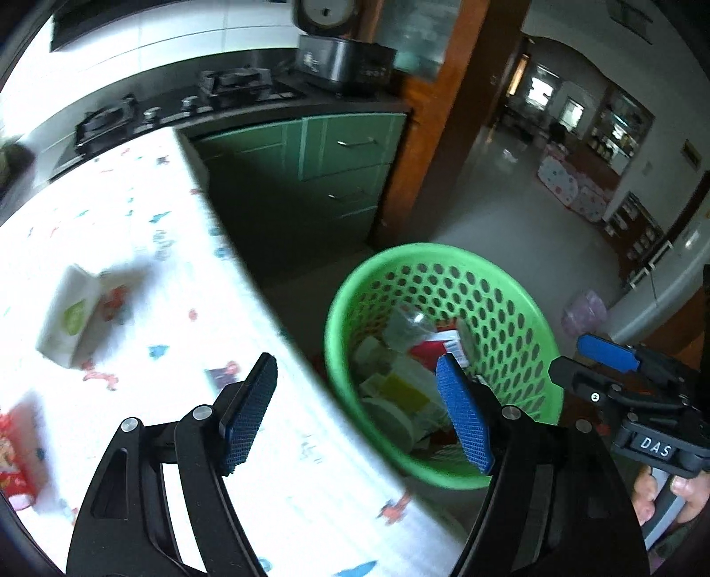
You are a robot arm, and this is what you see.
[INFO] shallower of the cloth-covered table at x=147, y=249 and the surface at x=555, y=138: The cloth-covered table at x=147, y=249.
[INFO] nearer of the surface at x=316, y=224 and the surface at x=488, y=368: The surface at x=488, y=368.
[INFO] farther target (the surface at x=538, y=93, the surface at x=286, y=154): The surface at x=538, y=93.
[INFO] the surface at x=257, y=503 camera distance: 13 centimeters.
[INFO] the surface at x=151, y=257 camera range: 22 centimeters.
